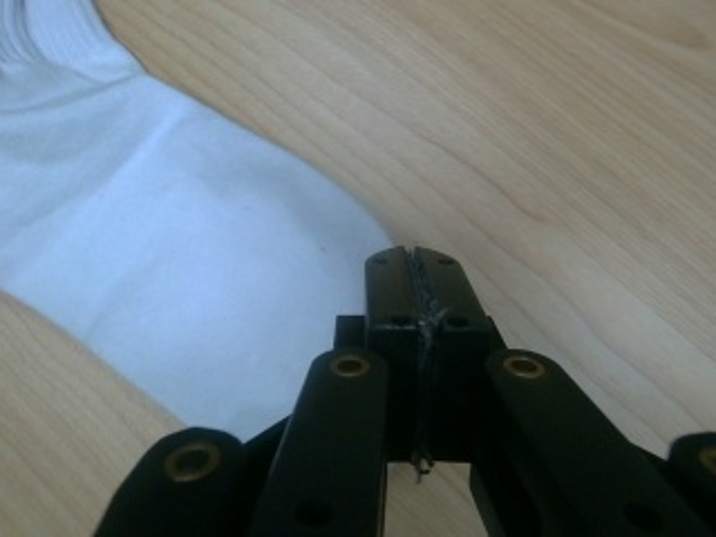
### I'm trying to figure out if the surface at 399,345 or the surface at 61,453 is closer to the camera. Which?
The surface at 399,345.

### Range to the surface at 627,291?
160 millimetres.

### Tell me if the surface at 645,256 is beyond 340 millimetres from the camera. Write 1 for yes and 0 for no.
0

### In terms of depth, which comes first from the camera: the surface at 381,256 or the surface at 236,186?
The surface at 381,256.

### Please give distance of the surface at 627,291 from the surface at 236,186.
134 millimetres.

### what's the real distance the surface at 645,256 to the surface at 399,345
124 millimetres.

### is the surface at 260,177 closer than 78 millimetres to the camera
Write 1 for yes and 0 for no.
0

